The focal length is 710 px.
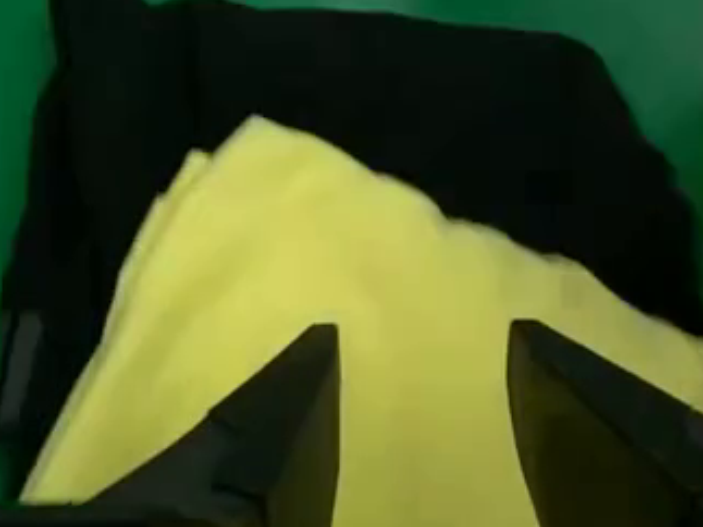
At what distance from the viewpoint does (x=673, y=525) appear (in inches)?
2.42

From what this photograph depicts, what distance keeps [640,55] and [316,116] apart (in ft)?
0.592

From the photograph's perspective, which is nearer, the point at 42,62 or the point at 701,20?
the point at 42,62

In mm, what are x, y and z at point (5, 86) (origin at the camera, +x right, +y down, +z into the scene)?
(-98, -50, 199)

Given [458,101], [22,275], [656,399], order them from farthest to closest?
1. [458,101]
2. [22,275]
3. [656,399]

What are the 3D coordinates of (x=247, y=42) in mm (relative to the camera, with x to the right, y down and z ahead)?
(-33, -70, 223)

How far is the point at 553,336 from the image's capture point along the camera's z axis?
9.9cm

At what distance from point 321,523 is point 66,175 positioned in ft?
0.452

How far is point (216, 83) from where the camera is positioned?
21.4cm

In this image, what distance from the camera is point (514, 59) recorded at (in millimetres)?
259

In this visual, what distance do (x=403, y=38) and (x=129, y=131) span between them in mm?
102

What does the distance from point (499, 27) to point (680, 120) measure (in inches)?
4.19

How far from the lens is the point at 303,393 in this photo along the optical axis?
79mm

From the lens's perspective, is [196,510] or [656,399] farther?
[656,399]

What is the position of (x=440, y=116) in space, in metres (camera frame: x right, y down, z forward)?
(0.030, -0.049, 0.238)

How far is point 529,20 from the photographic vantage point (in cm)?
30.0

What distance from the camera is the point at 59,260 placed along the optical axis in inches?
7.15

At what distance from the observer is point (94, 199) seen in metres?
0.186

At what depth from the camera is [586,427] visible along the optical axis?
0.254ft

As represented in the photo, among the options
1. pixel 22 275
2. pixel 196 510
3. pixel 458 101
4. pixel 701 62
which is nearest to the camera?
pixel 196 510

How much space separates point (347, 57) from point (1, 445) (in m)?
0.153

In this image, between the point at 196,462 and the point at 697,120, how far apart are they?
1.043 feet
